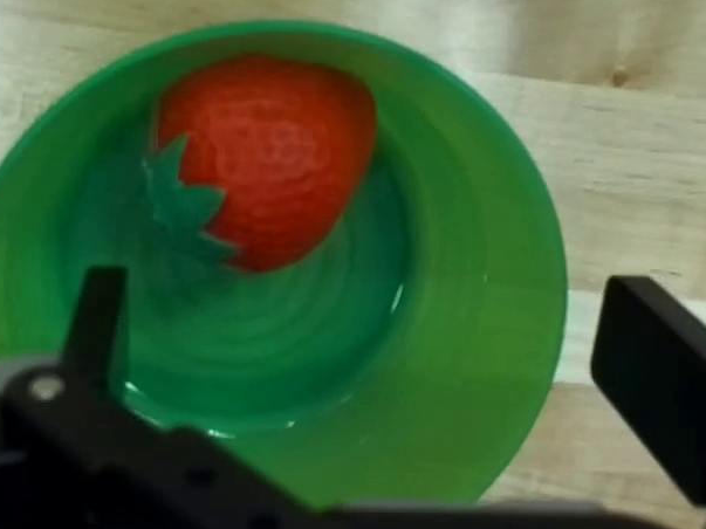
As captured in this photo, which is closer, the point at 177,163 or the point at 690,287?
the point at 177,163

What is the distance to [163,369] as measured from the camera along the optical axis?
212 mm

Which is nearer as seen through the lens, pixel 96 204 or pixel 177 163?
pixel 177 163

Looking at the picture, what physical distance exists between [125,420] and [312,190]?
83 mm

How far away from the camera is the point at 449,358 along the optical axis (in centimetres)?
21.0

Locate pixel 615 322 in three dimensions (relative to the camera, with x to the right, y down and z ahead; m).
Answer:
(0.046, 0.010, 0.164)

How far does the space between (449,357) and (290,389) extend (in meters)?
0.040

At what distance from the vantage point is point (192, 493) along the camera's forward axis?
0.086 meters

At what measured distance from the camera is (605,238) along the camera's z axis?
0.234 meters

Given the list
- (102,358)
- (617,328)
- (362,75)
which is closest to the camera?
(102,358)

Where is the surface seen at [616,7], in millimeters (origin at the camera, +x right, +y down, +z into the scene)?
(61, -61, 212)

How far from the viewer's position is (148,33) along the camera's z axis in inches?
7.38

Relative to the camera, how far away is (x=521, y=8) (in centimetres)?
20.7

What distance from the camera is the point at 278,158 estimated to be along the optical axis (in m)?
0.171

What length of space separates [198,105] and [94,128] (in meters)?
0.028

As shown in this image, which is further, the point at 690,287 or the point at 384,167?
the point at 690,287

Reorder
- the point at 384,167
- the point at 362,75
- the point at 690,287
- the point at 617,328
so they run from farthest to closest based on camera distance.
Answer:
the point at 690,287, the point at 384,167, the point at 362,75, the point at 617,328

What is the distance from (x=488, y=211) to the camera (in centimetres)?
19.9

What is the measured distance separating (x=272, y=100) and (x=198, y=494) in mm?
101

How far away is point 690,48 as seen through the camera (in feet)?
0.723

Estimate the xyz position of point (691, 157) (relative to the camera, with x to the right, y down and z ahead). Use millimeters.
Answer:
(83, -27, 231)

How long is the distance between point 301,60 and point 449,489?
9.9cm

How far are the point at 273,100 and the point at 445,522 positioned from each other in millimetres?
99
